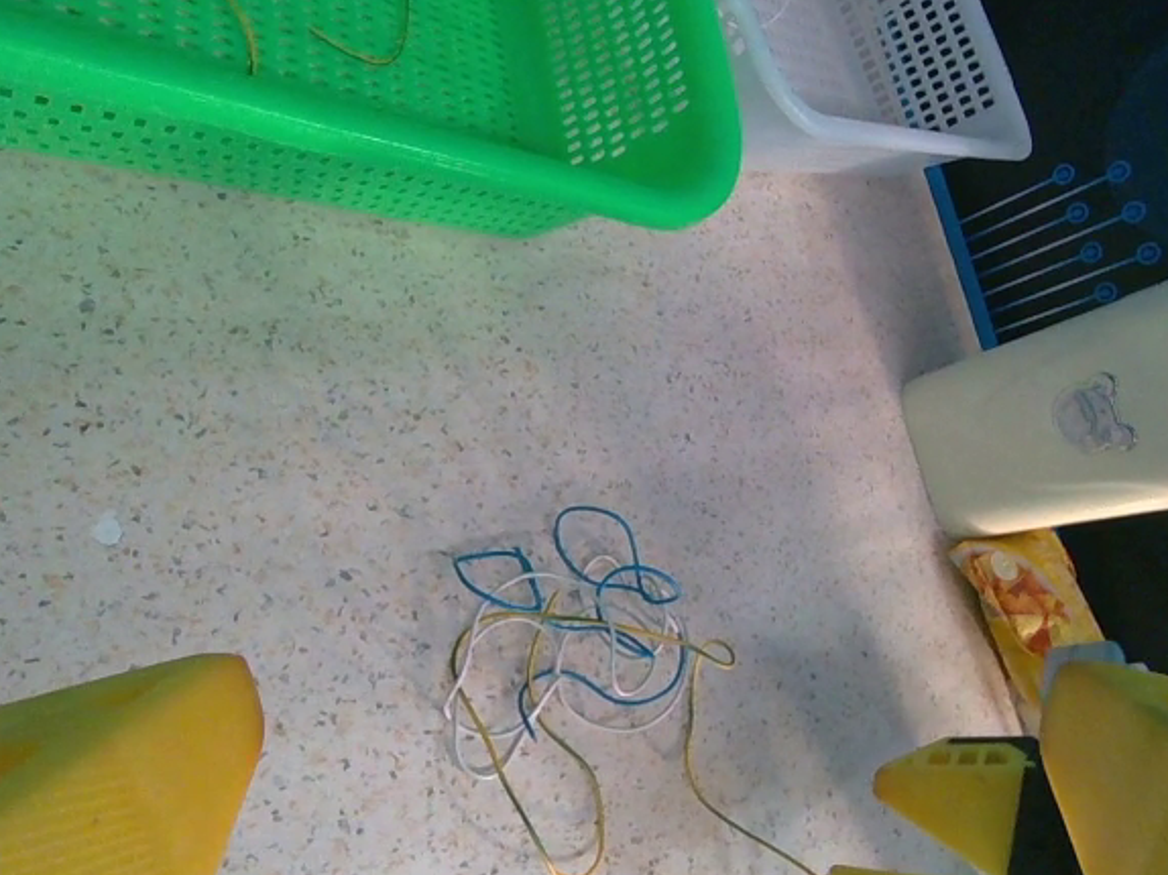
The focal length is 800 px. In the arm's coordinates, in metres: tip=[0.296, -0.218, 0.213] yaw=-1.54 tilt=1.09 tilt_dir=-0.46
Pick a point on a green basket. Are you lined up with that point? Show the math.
Green basket: pixel (599, 151)
Where the gripper would land, going straight down: (190, 734)
Offset right in the image ≈ 0.108 m
Offset up in the image ≈ 0.259 m
Image right, in the arm's axes = (cos(yaw), sin(yaw)) = (cos(-1.54), sin(-1.54)) = (0.031, -1.000)
Image up, in the arm's axes = (-sin(yaw), cos(yaw)) = (1.000, 0.031)
Move = offset right × image right + offset up × image up = 0.108 × (0.031, -1.000) + 0.259 × (1.000, 0.031) = (0.262, -0.100) m
New position = tip + move = (0.296, -0.218) + (0.262, -0.100) = (0.558, -0.318) m
Distance to move = √(0.262² + (-0.100)²) = 0.280 m
Lined up (within 0.02 m)? 0.280 ≥ 0.02, so no
